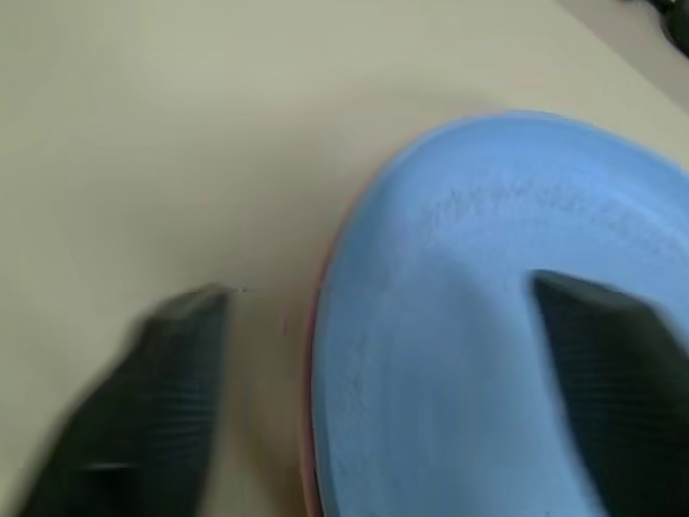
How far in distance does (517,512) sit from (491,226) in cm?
8.0

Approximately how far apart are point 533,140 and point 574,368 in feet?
0.310

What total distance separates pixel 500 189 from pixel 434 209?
0.028m

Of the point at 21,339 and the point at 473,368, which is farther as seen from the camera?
the point at 473,368

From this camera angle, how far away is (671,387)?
0.068m

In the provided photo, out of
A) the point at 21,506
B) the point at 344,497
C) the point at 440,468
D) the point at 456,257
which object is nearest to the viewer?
the point at 21,506

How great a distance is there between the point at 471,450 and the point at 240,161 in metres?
0.098

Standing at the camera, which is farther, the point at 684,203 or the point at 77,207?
the point at 684,203

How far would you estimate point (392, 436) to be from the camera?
0.115 meters

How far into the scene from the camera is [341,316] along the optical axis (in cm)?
11.3

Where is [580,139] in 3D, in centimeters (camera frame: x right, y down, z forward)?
(7.5, -3.8, 17.4)

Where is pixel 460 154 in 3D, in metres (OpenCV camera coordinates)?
(0.033, -0.030, 0.155)

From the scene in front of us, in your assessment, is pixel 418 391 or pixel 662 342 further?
pixel 418 391

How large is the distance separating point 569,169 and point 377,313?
0.299 ft

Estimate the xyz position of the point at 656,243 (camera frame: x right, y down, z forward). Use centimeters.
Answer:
(10.8, -0.5, 19.0)

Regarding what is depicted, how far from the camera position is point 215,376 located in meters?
0.092

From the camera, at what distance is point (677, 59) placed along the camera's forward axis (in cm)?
33.6

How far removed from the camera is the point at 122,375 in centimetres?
7.0

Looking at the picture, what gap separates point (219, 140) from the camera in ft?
0.508

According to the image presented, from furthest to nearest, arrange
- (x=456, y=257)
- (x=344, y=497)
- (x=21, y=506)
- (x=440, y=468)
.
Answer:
1. (x=456, y=257)
2. (x=440, y=468)
3. (x=344, y=497)
4. (x=21, y=506)

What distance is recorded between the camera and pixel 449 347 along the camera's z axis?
140mm

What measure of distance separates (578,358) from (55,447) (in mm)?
78

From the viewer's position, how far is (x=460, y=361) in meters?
0.140
